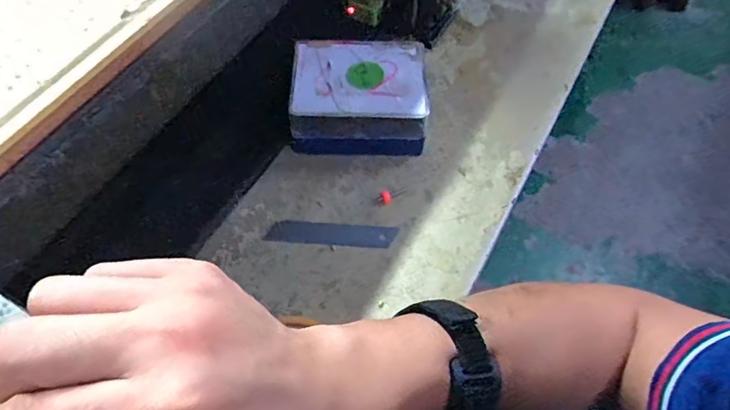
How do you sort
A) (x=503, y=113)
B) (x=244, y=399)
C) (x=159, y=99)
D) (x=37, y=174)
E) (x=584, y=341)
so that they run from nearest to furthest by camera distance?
(x=244, y=399), (x=37, y=174), (x=159, y=99), (x=584, y=341), (x=503, y=113)

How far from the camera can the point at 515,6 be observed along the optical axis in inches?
20.00

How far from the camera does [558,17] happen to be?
50.2cm

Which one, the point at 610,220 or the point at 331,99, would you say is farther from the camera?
the point at 610,220

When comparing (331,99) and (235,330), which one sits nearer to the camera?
(235,330)

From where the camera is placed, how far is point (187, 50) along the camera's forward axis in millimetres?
259

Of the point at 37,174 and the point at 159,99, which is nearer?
the point at 37,174

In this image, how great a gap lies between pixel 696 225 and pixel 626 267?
0.427 feet

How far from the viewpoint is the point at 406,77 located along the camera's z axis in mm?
387

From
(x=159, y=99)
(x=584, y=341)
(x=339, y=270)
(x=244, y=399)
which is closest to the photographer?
(x=244, y=399)

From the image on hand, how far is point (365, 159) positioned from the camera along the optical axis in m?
0.411

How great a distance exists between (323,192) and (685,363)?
263mm

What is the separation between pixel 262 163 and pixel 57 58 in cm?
19.3

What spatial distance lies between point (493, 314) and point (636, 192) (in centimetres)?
18.9

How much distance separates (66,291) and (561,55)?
17.80 inches

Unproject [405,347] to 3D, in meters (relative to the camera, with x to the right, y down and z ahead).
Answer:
(0.021, 0.072, 0.248)

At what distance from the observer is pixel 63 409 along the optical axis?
15.3 centimetres

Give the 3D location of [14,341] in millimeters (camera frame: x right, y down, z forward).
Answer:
(-111, 43, 156)

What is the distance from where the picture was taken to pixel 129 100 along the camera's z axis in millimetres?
241

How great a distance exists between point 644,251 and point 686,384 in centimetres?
21.0

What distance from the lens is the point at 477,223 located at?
38.2 cm

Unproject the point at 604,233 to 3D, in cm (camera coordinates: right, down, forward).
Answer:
(23.1, 2.7, 47.4)

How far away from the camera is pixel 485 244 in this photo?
0.368 m
